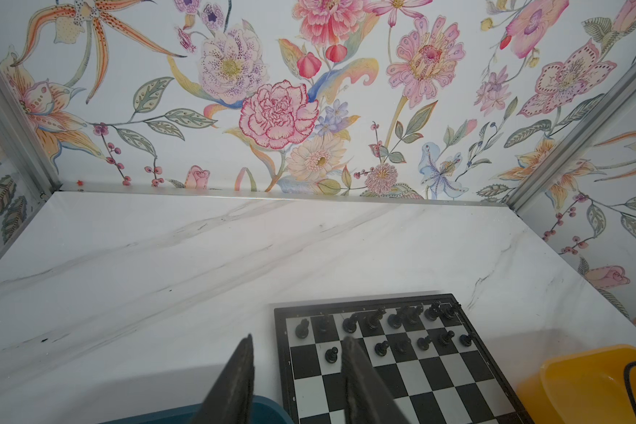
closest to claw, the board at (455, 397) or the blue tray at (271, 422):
The blue tray
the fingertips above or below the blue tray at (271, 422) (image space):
Above
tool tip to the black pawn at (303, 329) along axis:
168mm
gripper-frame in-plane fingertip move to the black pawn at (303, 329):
9mm right, then 193mm down
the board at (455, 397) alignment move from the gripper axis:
206mm right, then 254mm down
